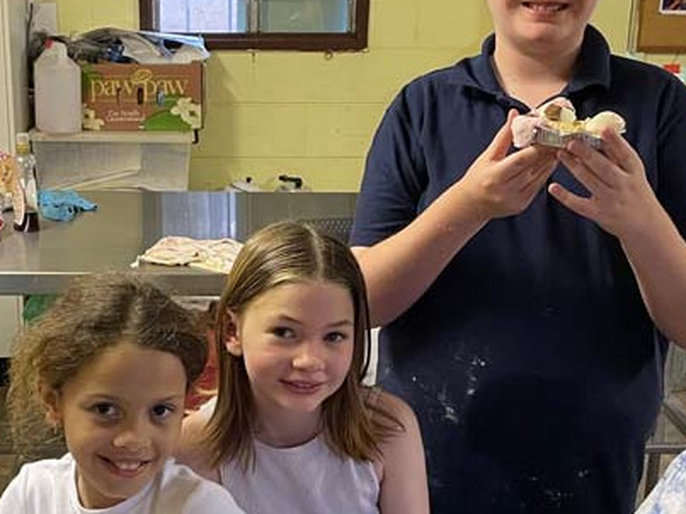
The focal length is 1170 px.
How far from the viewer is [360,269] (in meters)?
1.40

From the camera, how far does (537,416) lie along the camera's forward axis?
4.94 feet

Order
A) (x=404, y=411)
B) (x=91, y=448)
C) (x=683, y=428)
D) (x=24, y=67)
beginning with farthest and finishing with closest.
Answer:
(x=24, y=67)
(x=683, y=428)
(x=404, y=411)
(x=91, y=448)

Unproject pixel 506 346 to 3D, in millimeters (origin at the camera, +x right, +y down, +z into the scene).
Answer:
(204, 113, 1490)

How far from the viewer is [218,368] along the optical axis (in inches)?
54.7

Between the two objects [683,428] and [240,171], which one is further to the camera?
[240,171]

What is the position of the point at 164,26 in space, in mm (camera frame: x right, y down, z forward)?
(-751, -960, 4941)

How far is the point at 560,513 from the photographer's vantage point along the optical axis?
5.04ft

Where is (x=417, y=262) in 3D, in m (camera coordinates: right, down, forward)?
(0.09, 0.01, 1.42)

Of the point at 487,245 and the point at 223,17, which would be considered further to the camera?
the point at 223,17

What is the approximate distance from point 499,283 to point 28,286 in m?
1.40

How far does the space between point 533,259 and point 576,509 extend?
0.34 m

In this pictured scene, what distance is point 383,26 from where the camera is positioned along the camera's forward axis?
4960mm

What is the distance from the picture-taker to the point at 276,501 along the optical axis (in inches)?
53.6

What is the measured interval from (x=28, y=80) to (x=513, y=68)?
3.29m

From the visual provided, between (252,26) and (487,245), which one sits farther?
(252,26)

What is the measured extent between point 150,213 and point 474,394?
1.98m

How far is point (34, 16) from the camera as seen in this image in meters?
4.59

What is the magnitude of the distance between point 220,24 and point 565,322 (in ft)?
12.2

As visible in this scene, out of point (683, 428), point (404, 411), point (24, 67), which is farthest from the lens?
point (24, 67)

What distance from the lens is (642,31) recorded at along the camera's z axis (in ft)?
16.3

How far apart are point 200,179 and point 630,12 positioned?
189 centimetres

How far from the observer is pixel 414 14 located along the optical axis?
16.3 ft
